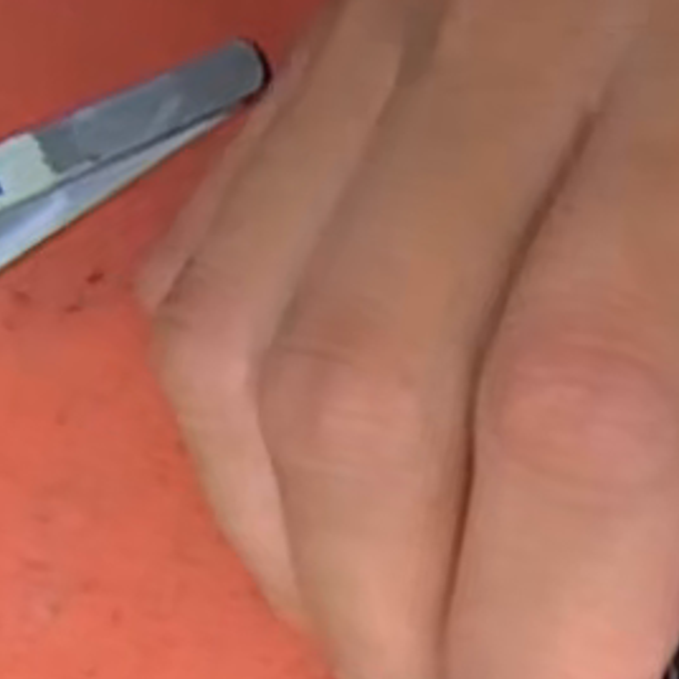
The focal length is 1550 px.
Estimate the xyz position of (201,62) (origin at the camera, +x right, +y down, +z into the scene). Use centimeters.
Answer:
(-2.1, -4.2, 23.0)

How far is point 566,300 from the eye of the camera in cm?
13.1

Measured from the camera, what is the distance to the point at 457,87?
150mm

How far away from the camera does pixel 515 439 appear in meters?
0.131

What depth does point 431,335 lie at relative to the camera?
0.465ft

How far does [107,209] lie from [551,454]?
4.43 inches

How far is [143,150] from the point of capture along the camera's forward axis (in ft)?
0.743

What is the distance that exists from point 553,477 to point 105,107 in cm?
12.0

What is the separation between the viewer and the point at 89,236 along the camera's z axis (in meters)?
0.224

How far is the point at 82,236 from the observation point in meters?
0.224

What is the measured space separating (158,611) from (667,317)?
0.105 metres

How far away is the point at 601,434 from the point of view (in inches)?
4.99

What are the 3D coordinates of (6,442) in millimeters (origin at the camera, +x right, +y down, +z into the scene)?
(-47, 14, 216)

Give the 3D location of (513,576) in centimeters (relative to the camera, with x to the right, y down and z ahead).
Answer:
(1.4, 2.0, 13.2)

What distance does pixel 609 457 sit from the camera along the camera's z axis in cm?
12.7
